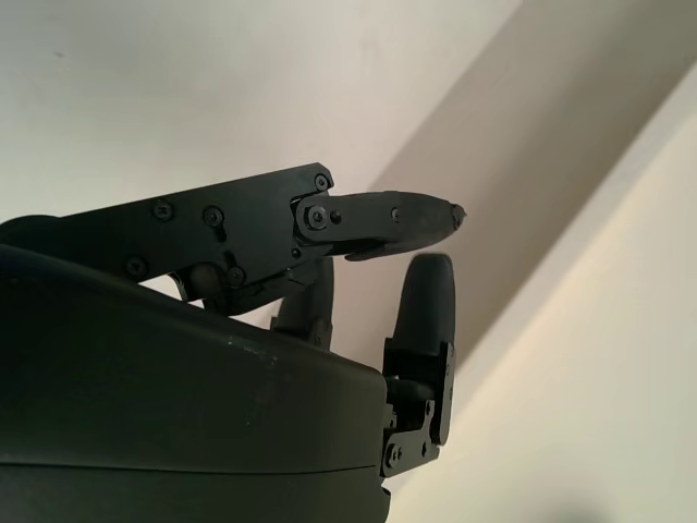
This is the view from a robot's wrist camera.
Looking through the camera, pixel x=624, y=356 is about 62.6 cm away.
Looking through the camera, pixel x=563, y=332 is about 61.1 cm away.
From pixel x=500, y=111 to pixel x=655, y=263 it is 33.2 cm.
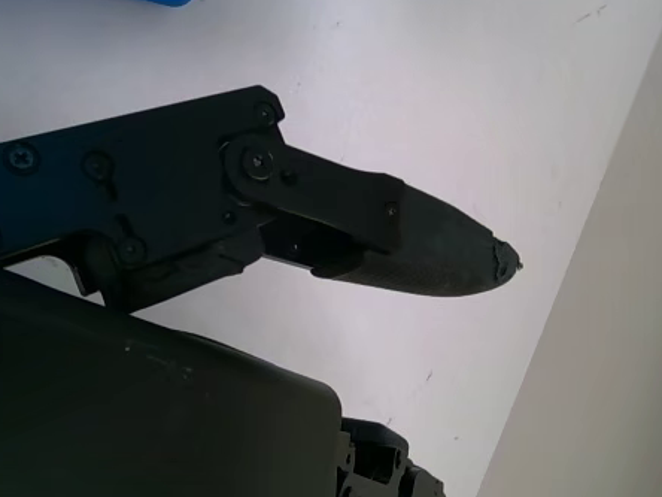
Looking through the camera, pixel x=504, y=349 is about 52.3 cm away.
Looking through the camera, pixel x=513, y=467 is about 57.8 cm away.
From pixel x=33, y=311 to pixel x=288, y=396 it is 4.2 cm.
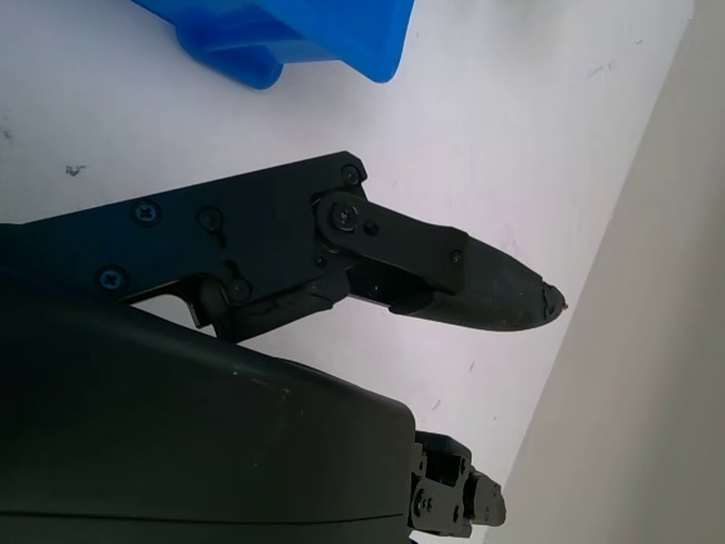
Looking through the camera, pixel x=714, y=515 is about 61.7 cm away.
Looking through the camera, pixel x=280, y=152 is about 22.8 cm away.
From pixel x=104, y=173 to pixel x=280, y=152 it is 7.8 cm.
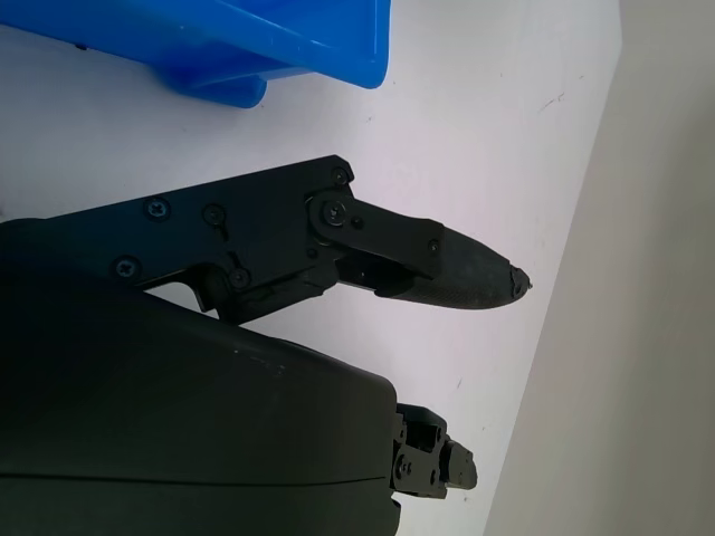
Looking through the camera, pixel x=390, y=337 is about 29.8 cm away.
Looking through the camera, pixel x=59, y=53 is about 13.4 cm away.
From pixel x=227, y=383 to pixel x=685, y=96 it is 95.8 cm.
